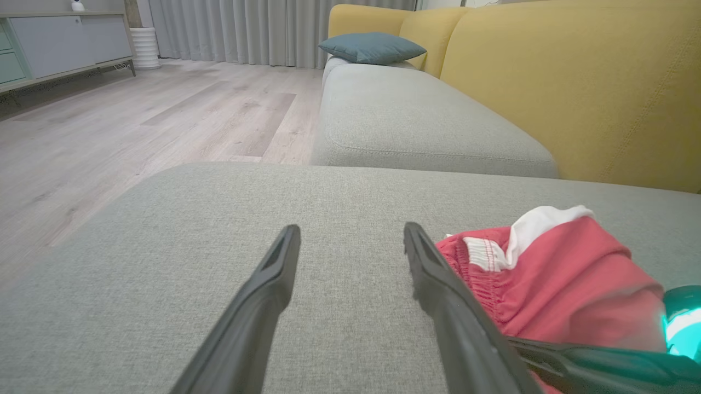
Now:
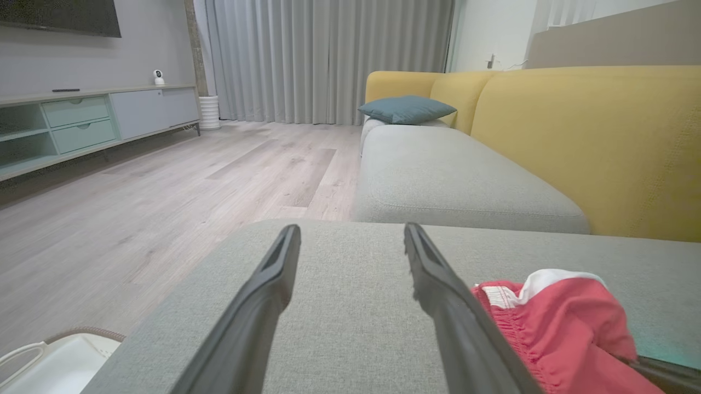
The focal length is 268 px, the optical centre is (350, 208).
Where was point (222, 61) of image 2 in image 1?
out of view
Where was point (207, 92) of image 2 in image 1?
[140, 22]
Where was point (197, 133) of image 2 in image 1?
[132, 73]
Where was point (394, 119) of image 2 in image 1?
[359, 57]
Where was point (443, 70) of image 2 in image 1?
[414, 8]
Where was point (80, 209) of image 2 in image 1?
out of view
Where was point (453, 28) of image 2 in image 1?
out of view
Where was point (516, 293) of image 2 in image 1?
[504, 250]
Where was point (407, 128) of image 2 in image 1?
[372, 68]
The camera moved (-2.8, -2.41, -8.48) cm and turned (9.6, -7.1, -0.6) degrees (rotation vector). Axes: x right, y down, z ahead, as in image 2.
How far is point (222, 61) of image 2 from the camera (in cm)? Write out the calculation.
Match in image 1: out of view, so can't triangulate
Depth by eye: about 343.9 cm
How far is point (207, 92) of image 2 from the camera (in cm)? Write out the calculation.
Match in image 1: (140, 22)
Lens distortion: too large to triangulate
Depth by eye: about 305.3 cm
